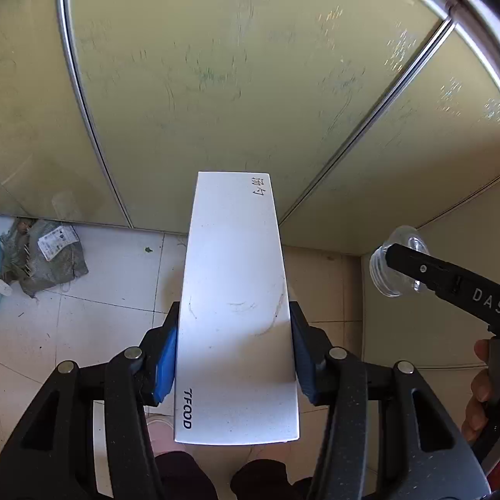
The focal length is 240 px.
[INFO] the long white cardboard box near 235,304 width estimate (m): 0.05
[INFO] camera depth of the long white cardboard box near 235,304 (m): 0.10
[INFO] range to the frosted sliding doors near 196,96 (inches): 8
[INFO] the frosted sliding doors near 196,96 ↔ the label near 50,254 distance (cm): 55
